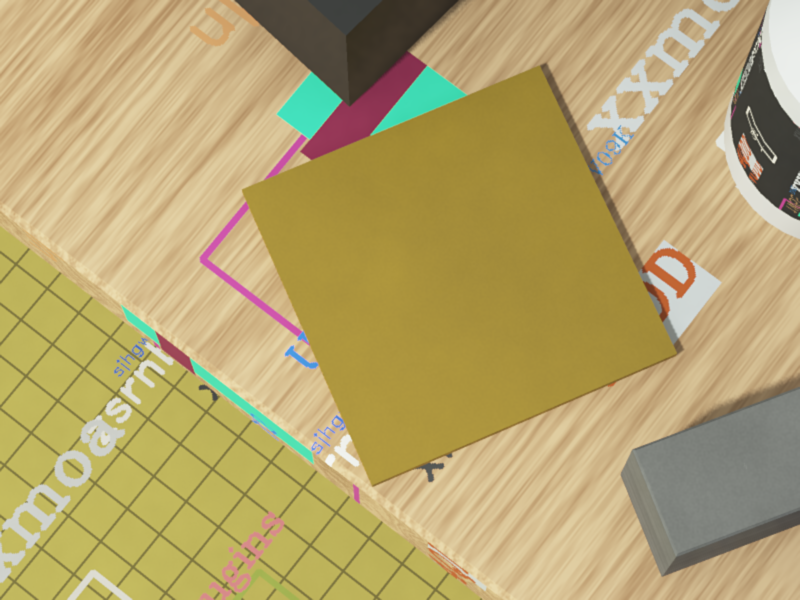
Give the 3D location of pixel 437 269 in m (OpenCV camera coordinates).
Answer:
(0.010, -0.008, 0.700)

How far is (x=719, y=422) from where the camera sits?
65.5 cm

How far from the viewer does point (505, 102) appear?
2.337 ft

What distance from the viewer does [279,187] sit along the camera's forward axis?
0.706m

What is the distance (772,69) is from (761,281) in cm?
8.9

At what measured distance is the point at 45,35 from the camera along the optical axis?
0.720m

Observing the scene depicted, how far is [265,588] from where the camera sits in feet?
4.246

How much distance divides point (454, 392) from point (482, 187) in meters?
0.059

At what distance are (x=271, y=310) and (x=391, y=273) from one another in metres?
0.034

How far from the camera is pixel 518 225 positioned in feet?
2.308

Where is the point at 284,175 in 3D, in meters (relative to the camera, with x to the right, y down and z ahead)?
(-0.032, -0.034, 0.707)

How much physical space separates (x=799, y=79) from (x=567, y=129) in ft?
0.339

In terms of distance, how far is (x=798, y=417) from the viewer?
656 millimetres

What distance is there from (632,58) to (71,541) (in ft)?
2.146

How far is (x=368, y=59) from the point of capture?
2.276 feet

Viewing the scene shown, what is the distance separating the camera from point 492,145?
70.9cm

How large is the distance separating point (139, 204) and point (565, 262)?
0.390ft

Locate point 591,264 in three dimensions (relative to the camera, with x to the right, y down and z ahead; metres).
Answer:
(0.053, -0.010, 0.701)
